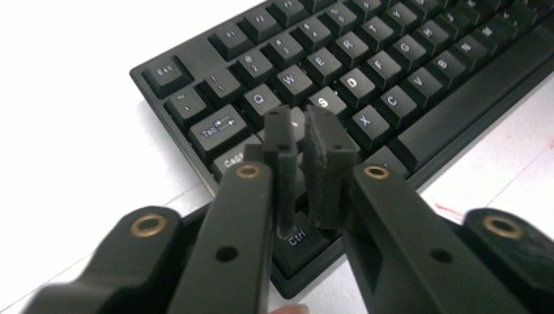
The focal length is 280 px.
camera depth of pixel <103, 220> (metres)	0.126
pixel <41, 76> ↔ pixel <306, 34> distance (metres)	0.146
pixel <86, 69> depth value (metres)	0.157
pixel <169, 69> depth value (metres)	0.134
